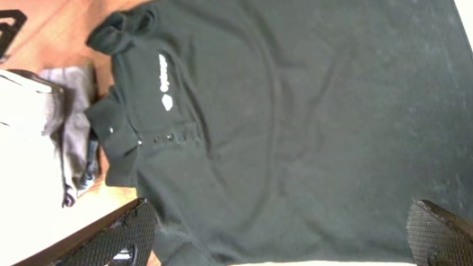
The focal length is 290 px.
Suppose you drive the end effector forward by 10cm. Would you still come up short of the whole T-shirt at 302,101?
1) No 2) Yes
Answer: 2
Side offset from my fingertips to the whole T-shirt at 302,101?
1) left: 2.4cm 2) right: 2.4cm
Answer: 2
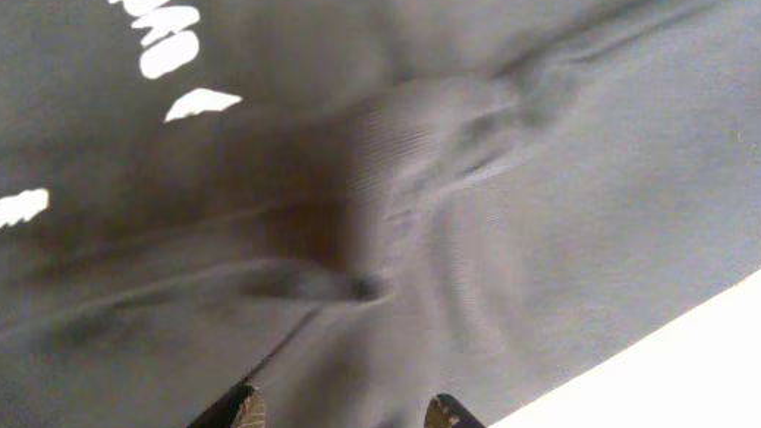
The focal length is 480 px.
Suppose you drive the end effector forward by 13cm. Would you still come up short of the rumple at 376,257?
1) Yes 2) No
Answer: 2
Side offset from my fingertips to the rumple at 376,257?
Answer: Right: 1.0cm.
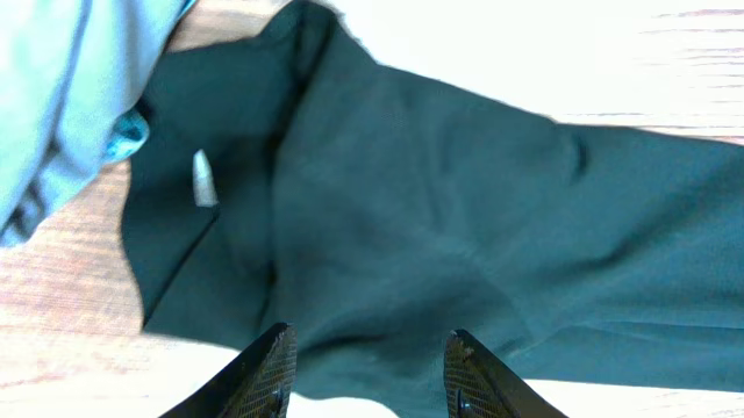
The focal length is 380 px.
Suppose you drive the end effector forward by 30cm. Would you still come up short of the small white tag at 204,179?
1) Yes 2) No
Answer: 2
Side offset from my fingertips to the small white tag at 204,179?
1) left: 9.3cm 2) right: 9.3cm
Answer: 1
